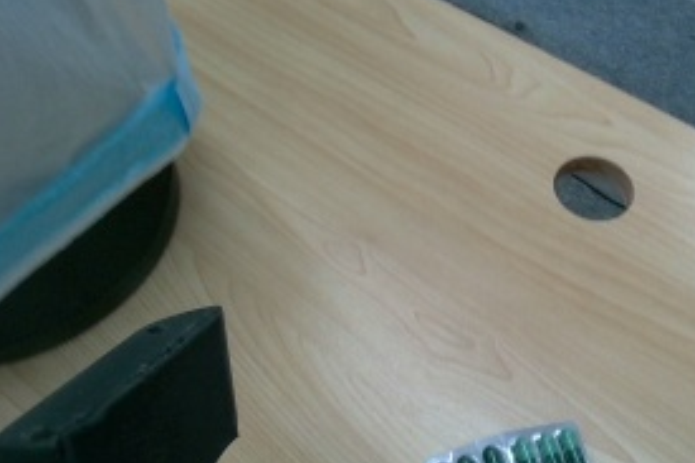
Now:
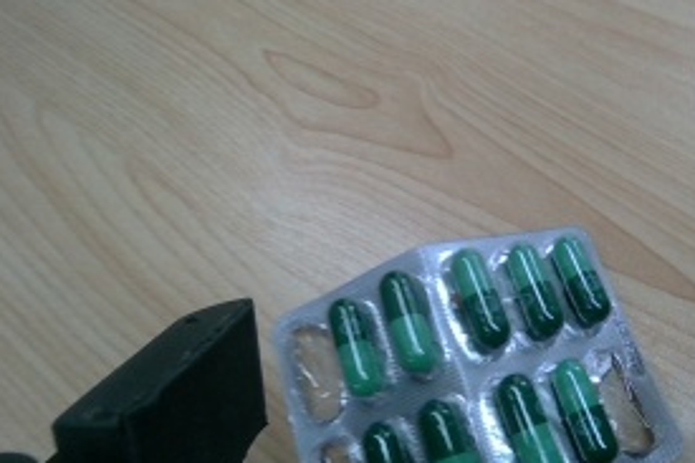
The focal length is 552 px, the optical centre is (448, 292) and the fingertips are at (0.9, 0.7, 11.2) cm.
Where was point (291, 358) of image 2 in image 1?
out of view
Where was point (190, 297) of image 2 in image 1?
[384, 447]
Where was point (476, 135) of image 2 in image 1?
[522, 367]
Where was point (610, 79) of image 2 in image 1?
[590, 339]
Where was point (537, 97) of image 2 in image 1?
[553, 348]
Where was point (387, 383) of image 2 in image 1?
out of view
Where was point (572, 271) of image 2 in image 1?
[569, 447]
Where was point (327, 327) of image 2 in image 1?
out of view
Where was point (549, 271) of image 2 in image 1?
[558, 447]
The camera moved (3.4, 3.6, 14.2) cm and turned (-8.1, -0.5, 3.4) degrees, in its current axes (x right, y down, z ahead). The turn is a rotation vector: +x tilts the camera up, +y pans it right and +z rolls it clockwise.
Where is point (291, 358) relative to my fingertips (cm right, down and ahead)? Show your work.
Same point in image 1: out of view, so can't triangulate
Depth by eye ≈ 12.0 cm
Right of the camera = (x - centre x) × depth / focal length = (291 - 448) × 12.0 / 552 = -3.4 cm
Down from the camera = (y - centre y) × depth / focal length = (358 - 292) × 12.0 / 552 = 1.4 cm
Offset = (right, down, depth) - fingertips = (-3.4, 1.4, 12.0) - (0.9, 0.7, 11.2) = (-4.3, 0.7, 0.8) cm
Between the fingers? maybe
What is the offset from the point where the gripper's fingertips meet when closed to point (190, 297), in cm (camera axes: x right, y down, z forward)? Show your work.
Same point in image 1: (384, 447)
Lens distortion: small
Corrected for the turn = (384, 447) rotated by (8.1, 0.5, -3.4) degrees = (397, 369)
Disparity in x = 397 - 190 = 207 px
Pixels from centre = 397 - 448 = -51 px
Depth = (focal length × move right - pixels from centre × move ahead) / disparity = (552 × 3.4 - (-51) × 14.2) / 207 = (1876.8 - (-724.2)) / 207 = 2601 / 207 = 12.6 cm
Right of the camera = (x - centre x) × depth / focal length = (190 - 448) × 12.6 / 552 = -5.9 cm
Down from the camera = (y - centre y) × depth / focal length = (297 - 292) × 12.6 / 552 = 0.1 cm
Offset = (right, down, depth) - fingertips = (-5.9, 0.1, 12.6) - (0.9, 0.7, 11.2) = (-6.8, -0.6, 1.4) cm
Between the fingers? no
